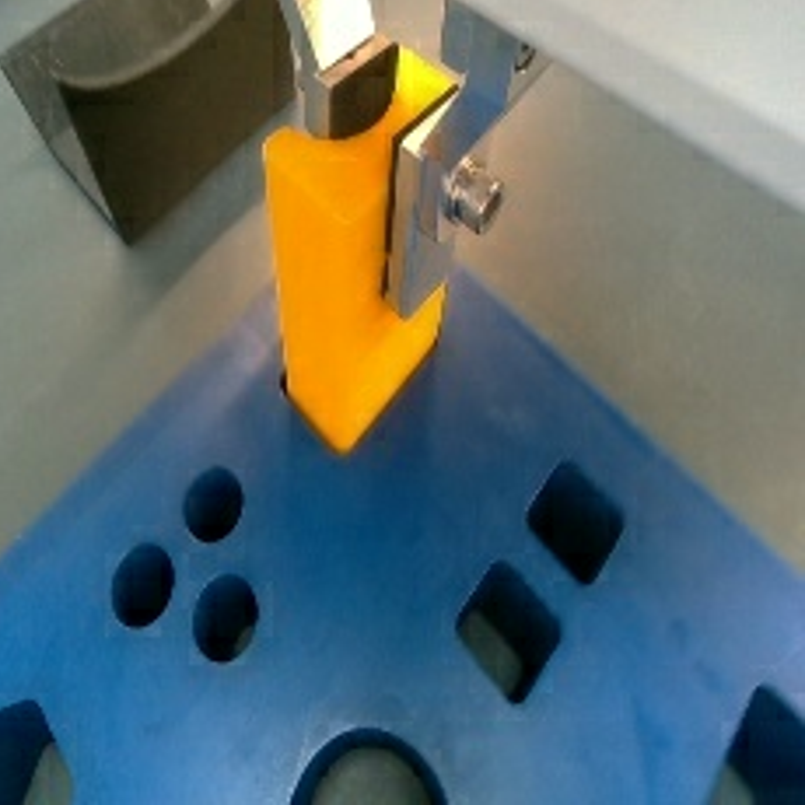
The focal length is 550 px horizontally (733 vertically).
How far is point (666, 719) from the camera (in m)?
0.14
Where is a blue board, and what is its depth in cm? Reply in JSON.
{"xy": [327, 603], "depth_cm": 15.6}
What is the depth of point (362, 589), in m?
0.16
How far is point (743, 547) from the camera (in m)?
0.16
